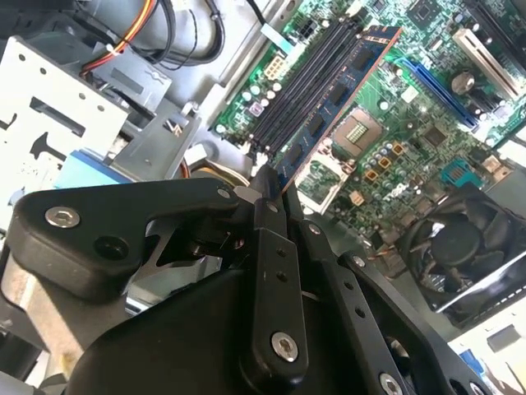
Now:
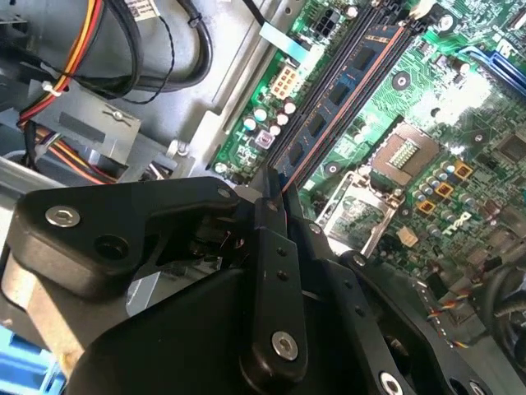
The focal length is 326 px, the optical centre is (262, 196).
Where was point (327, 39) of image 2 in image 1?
[307, 41]
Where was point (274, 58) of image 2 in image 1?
[269, 49]
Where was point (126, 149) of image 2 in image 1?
[157, 101]
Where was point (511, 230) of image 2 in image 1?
[432, 201]
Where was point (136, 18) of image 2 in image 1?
[174, 9]
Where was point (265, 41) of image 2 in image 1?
[264, 36]
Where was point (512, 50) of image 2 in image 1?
[432, 64]
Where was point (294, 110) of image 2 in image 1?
[280, 89]
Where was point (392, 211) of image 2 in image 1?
[346, 175]
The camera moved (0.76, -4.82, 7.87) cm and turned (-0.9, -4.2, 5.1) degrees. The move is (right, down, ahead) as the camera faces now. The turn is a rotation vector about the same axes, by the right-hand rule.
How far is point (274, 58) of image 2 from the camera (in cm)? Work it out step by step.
Same point in image 1: (269, 49)
Lens distortion: small
Without the rotation = (269, 49) rotated by (0.9, 4.2, -5.1) degrees = (280, 41)
Disparity in y = 41 - 58 = -17 px
Pixels from centre = 41 - 196 = -155 px
Depth = (focal length · move down - pixels from centre · move ahead) / disparity = (326 · (-4.82) - (-155) · 7.87) / (-17) = (-1571.32 - (-1219.85)) / (-17) = -351.47 / (-17) = 20.7 cm
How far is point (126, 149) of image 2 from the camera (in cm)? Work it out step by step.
Same point in image 1: (157, 101)
Lens distortion: small
Without the rotation = (157, 101) rotated by (0.9, 4.2, -5.1) degrees = (174, 106)
Disparity in x = 174 - 126 = 48 px
Pixels from centre = 174 - 262 = -88 px
Depth = (focal length · move right - pixels from centre · move ahead) / disparity = (326 · 0.76 - (-88) · 7.87) / 48 = (247.76 - (-692.56)) / 48 = 940.32 / 48 = 19.6 cm
